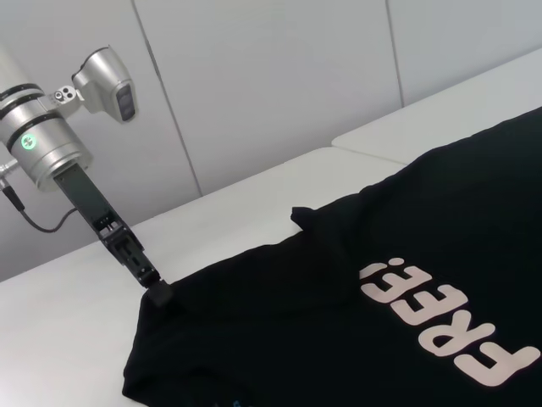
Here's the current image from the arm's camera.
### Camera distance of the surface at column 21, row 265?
75.4 cm

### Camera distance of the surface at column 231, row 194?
74.0 cm

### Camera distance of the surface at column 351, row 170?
69.9 cm

